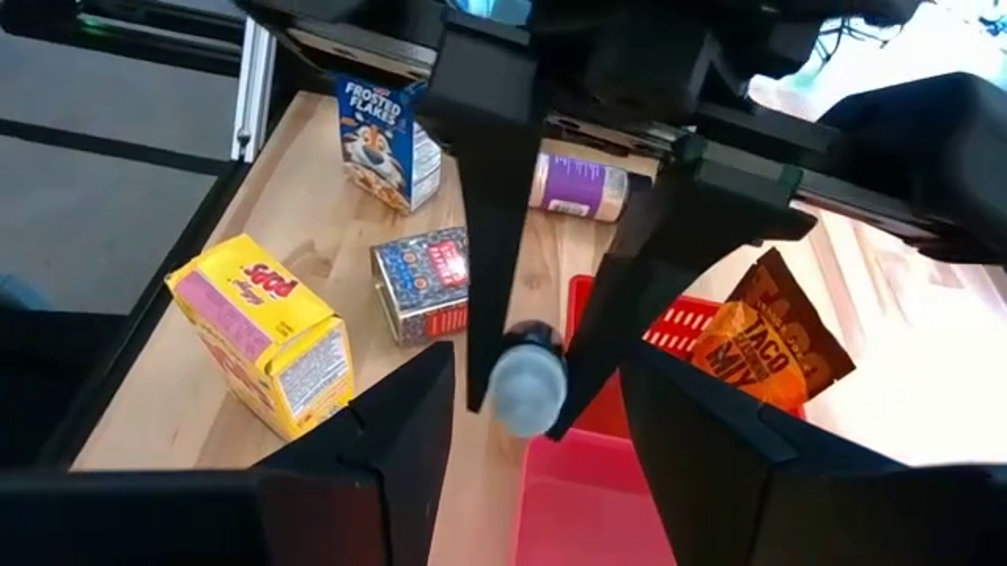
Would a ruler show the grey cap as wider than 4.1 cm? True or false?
False

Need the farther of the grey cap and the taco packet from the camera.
taco packet

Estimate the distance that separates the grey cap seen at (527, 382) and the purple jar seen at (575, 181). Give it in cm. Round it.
34

